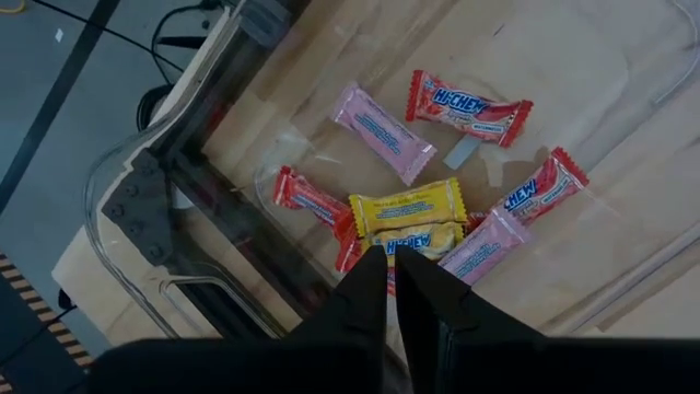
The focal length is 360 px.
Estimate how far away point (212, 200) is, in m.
0.225
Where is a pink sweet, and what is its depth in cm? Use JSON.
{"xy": [407, 152], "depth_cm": 20.5}
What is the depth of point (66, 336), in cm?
156.4
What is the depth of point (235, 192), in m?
0.235
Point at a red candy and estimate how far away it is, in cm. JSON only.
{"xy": [487, 119], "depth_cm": 18.3}
